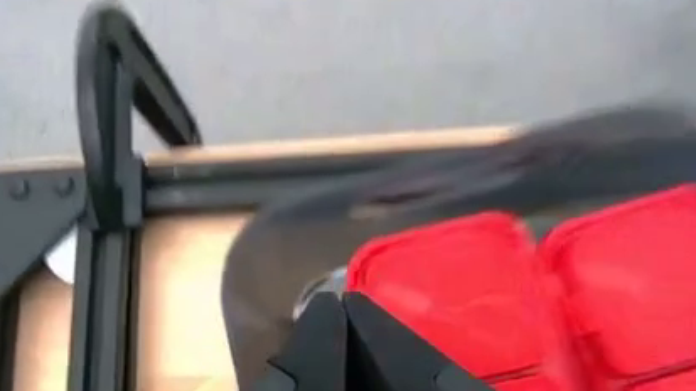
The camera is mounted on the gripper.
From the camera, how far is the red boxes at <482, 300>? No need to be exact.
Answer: 13 centimeters
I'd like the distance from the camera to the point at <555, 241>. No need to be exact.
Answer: 15 centimeters
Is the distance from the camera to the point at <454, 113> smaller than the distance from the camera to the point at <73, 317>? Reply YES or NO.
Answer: NO
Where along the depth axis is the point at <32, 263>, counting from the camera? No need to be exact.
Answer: 20 centimeters
